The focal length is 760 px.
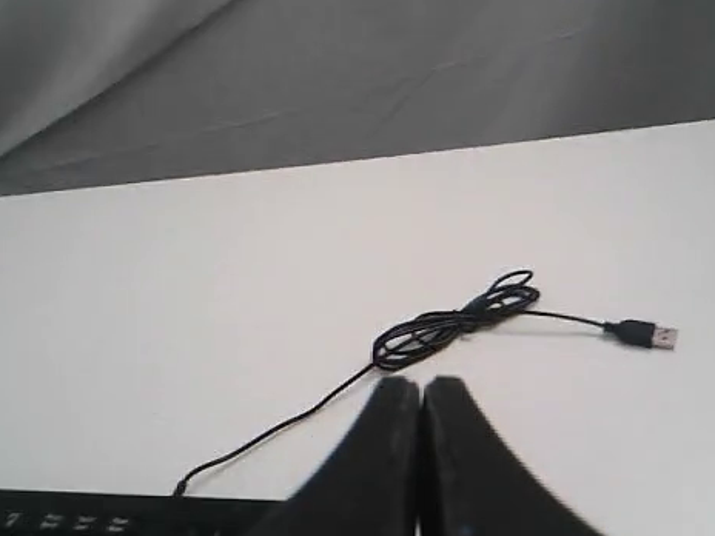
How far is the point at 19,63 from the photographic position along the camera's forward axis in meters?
1.219

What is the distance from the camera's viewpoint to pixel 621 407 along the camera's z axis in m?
0.406

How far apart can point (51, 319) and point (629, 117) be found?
34.57 inches

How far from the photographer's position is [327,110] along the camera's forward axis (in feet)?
3.960

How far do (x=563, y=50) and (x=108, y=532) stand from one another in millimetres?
933

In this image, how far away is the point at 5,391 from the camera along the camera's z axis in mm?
539

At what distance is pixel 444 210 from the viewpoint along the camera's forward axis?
61.0cm

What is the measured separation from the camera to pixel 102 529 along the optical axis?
38.7 cm

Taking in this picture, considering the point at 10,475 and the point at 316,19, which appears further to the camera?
the point at 316,19

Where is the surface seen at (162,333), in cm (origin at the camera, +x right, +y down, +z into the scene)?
(-13.9, 4.7, 55.6)

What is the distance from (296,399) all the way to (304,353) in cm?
4.3

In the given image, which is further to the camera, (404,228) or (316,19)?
(316,19)

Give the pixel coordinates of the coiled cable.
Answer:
[458, 321]

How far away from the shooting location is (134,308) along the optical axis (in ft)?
1.935

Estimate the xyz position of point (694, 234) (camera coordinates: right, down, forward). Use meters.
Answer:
(0.233, -0.023, 0.512)

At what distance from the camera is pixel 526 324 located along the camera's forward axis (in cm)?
47.7

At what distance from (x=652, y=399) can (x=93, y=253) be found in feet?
1.576

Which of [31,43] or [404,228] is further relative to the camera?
[31,43]
